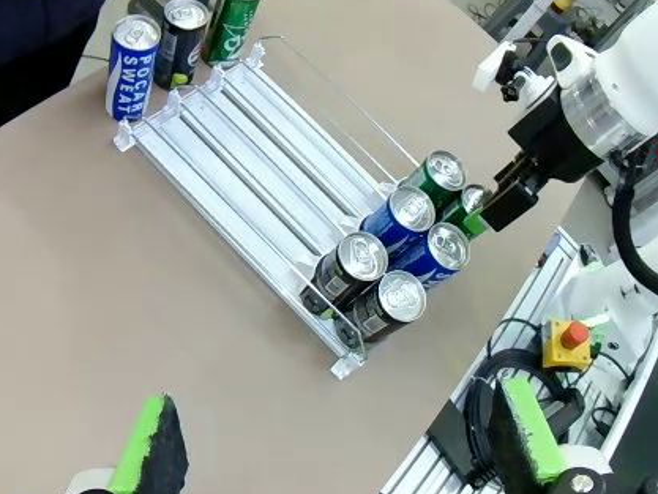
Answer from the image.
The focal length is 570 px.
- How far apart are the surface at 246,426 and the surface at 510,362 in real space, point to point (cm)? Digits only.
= 50.9
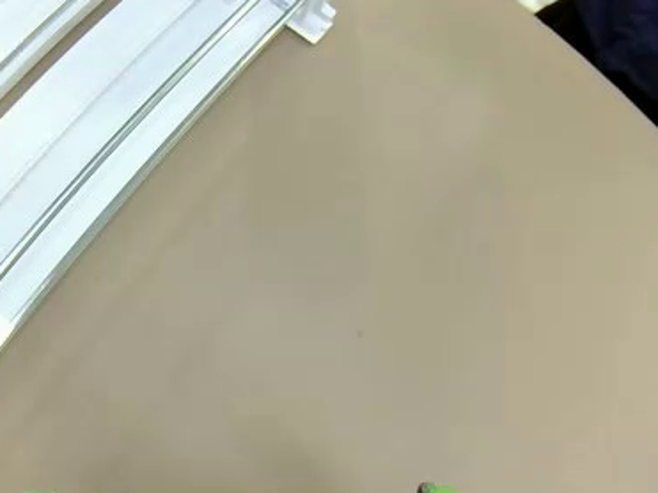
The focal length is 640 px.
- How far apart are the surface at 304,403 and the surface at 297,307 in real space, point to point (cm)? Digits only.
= 4.0
